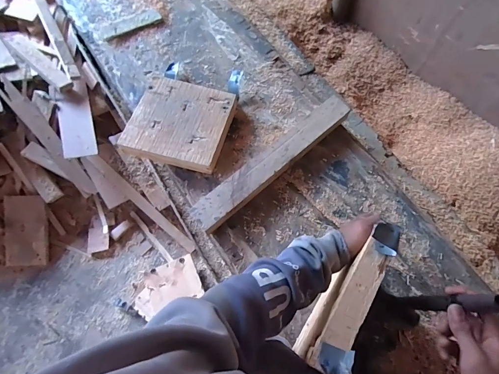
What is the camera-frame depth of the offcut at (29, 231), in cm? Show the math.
Opposite edges: (25, 195), (26, 266)
Real size across the line of sight ≈ 28.8 cm
Apparent size = √((26 − 25)² + (266 − 195)²) = 71 px
Focal length ≈ 310 px
Depth = focal length × real size ÷ apparent size = 310 × 28.8 ÷ 71 = 125.7 cm
